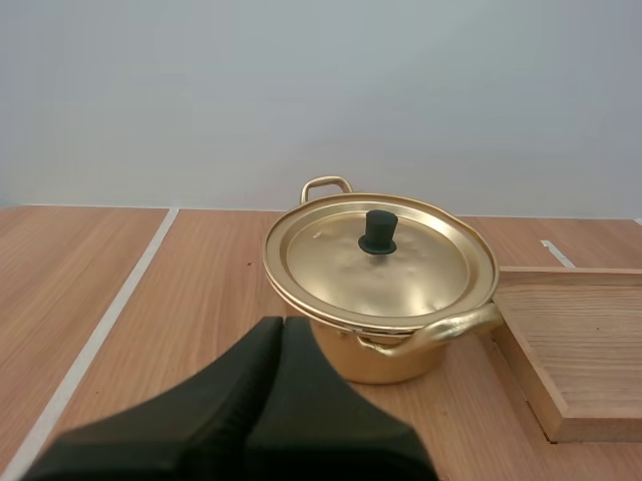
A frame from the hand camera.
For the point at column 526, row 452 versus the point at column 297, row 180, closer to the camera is the point at column 526, row 452.
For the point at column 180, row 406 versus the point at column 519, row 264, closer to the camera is the point at column 180, row 406.
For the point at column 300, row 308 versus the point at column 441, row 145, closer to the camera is the point at column 300, row 308.
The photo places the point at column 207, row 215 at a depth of 0.47 meters.
